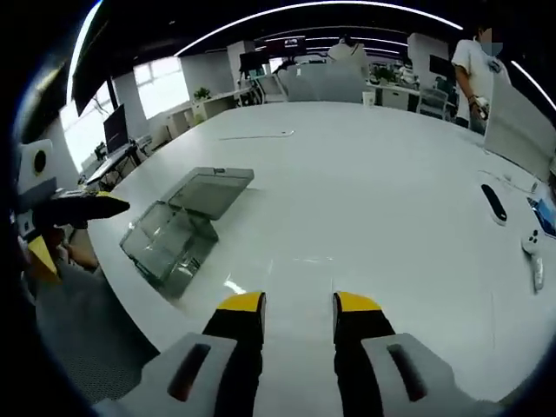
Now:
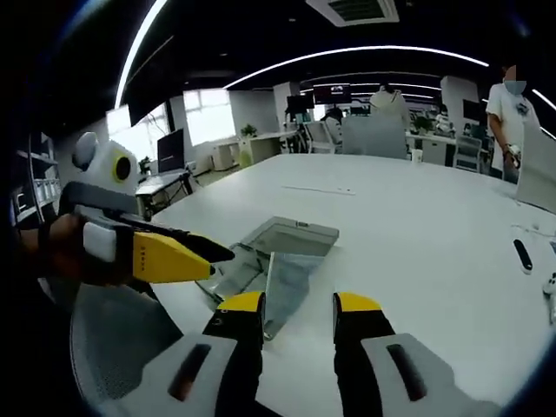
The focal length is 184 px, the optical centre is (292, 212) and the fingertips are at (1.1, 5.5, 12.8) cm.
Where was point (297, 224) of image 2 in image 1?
[215, 171]
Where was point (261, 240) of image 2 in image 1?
[179, 193]
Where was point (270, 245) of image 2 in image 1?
[190, 197]
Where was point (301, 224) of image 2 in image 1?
[218, 171]
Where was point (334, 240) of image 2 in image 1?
[247, 181]
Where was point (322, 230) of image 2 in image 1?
[237, 173]
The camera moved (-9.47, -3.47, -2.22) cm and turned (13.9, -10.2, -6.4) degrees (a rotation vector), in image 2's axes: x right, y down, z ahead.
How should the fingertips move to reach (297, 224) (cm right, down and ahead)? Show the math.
Match in image 1: (215, 171)
Lens distortion: too large to triangulate
Estimated depth ≈ 39.6 cm
Right of the camera = (x - centre x) · depth / focal length = (297 - 292) · 39.6 / 184 = 1.1 cm
Down from the camera = (y - centre y) · depth / focal length = (224 - 212) · 39.6 / 184 = 2.6 cm
From the fingertips = (right, down, depth) - fingertips = (1.1, 2.6, 39.6) - (1.1, 5.5, 12.8) = (0.0, -2.9, 26.8) cm
If I closed now, would that point be between the fingertips? no
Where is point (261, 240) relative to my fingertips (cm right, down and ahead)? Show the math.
Match in image 1: (179, 193)
Lens distortion: too large to triangulate
Estimated depth ≈ 36.9 cm
Right of the camera ≈ -6.5 cm
Down from the camera ≈ 5.6 cm
From the fingertips = (right, down, depth) - fingertips = (-6.5, 5.6, 36.9) - (1.1, 5.5, 12.8) = (-7.6, 0.1, 24.1) cm
If I closed now, would that point be between the fingertips? no
